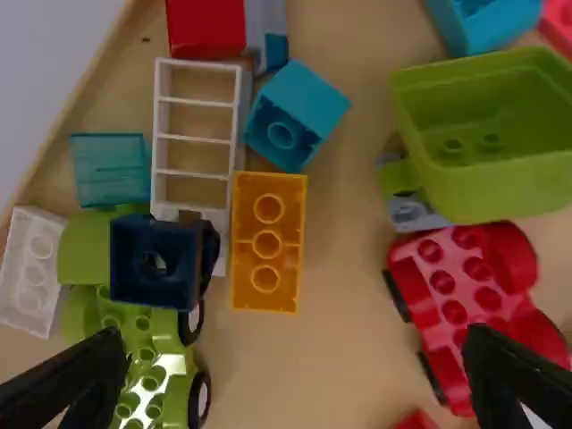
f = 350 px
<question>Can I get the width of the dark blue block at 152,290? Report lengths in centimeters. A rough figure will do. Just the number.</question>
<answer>4</answer>
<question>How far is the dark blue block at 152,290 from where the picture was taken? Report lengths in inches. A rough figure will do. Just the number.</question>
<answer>6</answer>
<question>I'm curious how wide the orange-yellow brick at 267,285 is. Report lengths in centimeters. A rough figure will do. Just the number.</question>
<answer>3</answer>
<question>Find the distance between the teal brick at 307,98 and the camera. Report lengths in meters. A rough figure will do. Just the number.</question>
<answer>0.14</answer>
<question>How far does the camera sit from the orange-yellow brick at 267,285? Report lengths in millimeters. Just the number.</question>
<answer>161</answer>
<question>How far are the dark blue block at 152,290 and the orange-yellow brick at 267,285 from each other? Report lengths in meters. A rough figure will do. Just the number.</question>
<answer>0.05</answer>
